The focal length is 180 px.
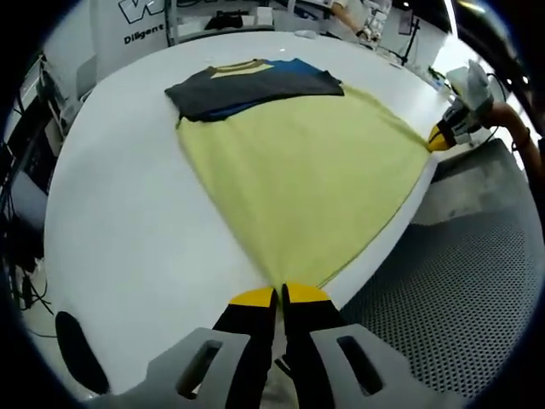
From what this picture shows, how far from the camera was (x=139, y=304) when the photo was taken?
97 mm

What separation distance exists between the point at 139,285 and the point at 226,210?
0.104 meters

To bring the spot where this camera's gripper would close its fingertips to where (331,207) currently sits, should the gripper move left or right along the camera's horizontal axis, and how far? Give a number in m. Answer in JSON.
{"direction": "right", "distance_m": 0.052}

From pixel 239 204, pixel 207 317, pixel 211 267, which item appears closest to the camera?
pixel 207 317

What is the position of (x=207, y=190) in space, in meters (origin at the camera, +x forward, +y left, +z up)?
(0.158, 0.064, 0.013)

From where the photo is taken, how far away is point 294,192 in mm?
159

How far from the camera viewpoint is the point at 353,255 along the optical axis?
0.451 feet

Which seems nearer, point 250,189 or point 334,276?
point 334,276

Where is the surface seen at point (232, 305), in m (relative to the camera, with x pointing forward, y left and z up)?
(0.081, 0.022, -0.052)

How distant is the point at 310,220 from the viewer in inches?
5.86

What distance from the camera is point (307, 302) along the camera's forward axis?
3.19 inches

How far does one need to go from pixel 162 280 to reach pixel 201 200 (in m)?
0.080

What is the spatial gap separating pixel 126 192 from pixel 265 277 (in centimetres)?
18.2

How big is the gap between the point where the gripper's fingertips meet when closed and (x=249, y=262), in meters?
0.020

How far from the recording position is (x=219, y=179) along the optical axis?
15.8 centimetres

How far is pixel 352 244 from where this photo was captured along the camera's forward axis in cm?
14.2

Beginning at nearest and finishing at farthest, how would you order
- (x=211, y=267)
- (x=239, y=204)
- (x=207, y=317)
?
(x=207, y=317)
(x=211, y=267)
(x=239, y=204)

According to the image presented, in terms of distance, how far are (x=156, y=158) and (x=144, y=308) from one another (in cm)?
17.4

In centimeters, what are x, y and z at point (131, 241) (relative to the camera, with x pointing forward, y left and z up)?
(12.6, 13.6, -3.5)

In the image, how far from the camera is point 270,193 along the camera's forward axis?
155 mm

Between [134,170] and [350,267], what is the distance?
0.261m

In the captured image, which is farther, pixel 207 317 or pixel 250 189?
pixel 250 189

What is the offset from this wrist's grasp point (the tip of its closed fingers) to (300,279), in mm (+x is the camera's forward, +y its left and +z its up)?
(-3, -19, -3)

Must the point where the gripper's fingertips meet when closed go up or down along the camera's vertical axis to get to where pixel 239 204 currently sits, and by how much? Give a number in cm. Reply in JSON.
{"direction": "up", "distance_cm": 5.0}

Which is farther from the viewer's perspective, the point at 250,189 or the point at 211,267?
the point at 250,189

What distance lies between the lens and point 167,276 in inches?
4.57

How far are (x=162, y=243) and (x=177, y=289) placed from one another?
0.043 meters
